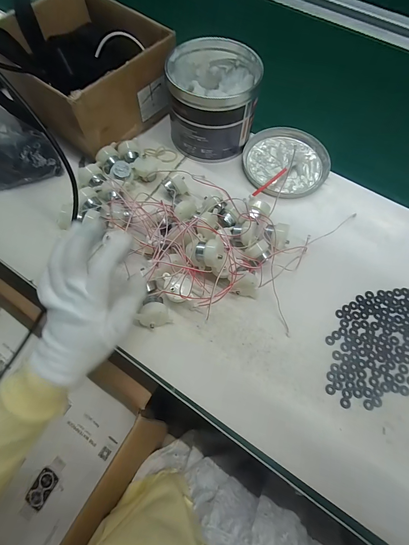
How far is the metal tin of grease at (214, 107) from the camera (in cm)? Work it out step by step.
Edge pixels: (214, 37), (214, 162)
True size: about 18.5 cm
Apparent size = 162 - 37 = 125 px
Focal length: about 270 px
Distance from the camera = focal length * true size / apparent size = 270 * 18.5 / 125 = 40.0 cm
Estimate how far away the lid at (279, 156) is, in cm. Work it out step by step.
Edge pixels: (241, 161), (330, 161)
True size: about 13.8 cm
Apparent size = 330 - 241 = 89 px
Distance from the camera = focal length * true size / apparent size = 270 * 13.8 / 89 = 41.9 cm
